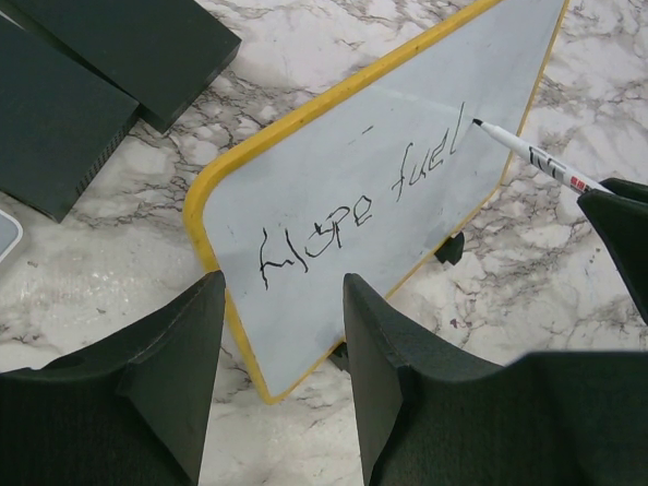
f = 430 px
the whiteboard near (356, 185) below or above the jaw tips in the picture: above
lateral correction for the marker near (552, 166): right
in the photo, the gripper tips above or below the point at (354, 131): below
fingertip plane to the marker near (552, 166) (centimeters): 11
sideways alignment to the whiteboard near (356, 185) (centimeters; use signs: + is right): 3
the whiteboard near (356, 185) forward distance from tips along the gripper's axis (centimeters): 7
